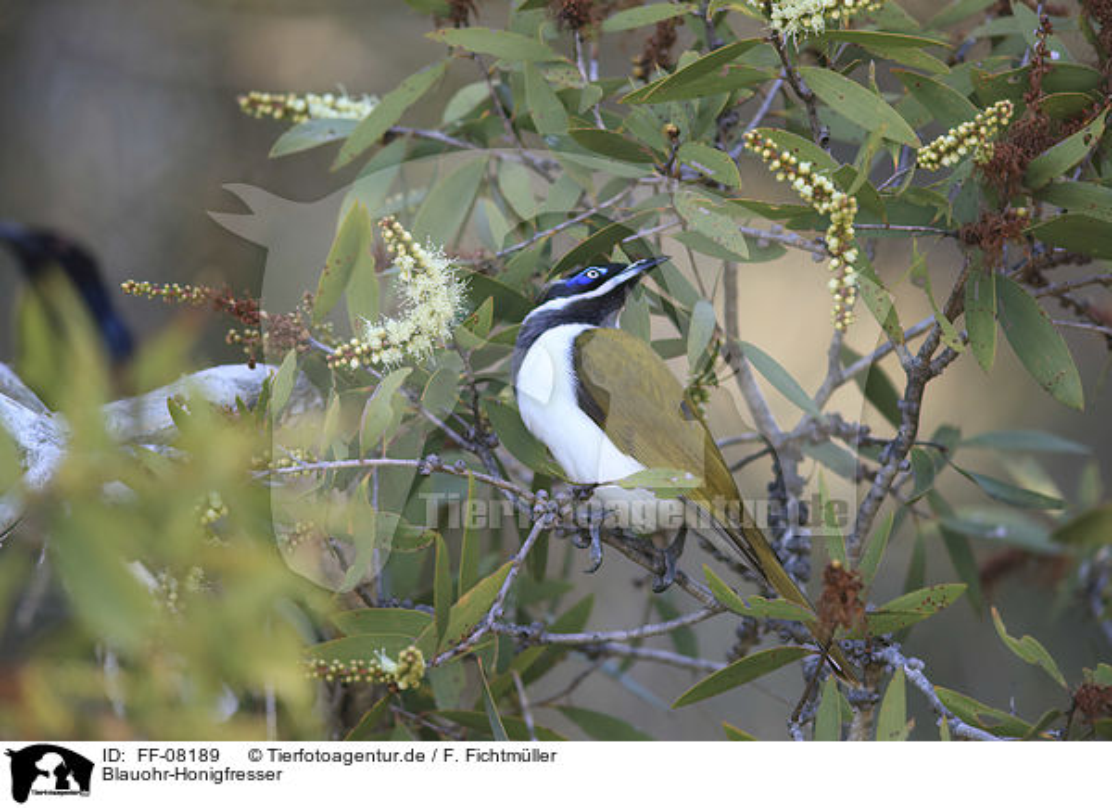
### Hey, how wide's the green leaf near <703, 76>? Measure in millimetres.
I'd say 19 millimetres.

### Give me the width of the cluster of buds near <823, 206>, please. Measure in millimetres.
Maybe 18 millimetres.

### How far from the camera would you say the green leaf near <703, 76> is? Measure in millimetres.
The green leaf near <703, 76> sits about 806 millimetres away.

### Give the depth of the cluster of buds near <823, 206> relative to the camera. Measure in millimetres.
About 779 millimetres from the camera.

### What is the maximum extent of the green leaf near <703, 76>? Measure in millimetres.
About 76 millimetres.

